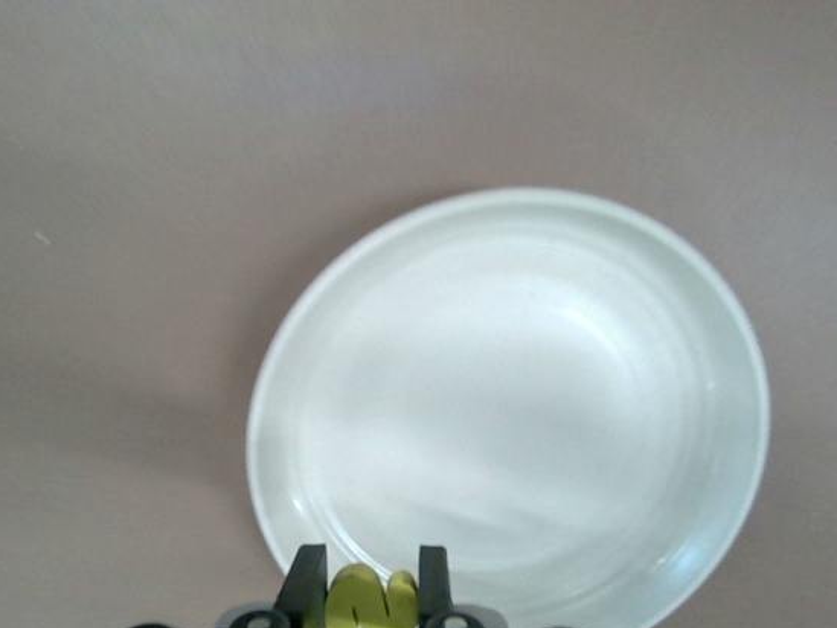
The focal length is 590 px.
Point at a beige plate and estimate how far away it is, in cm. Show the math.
Position in the image: (532, 397)
Edge pixels: (275, 337), (760, 478)
Span in pixels = sqrt((760 - 275)^2 + (478 - 337)^2) = 505 px
True span: about 19.4 cm
Distance = focal length * true span / span in pixels = 590 * 19.4 / 505 = 22.7 cm
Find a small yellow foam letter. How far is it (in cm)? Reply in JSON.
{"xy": [372, 605], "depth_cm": 14.6}
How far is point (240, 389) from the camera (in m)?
0.236
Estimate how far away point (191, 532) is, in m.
0.252
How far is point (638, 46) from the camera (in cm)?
21.1
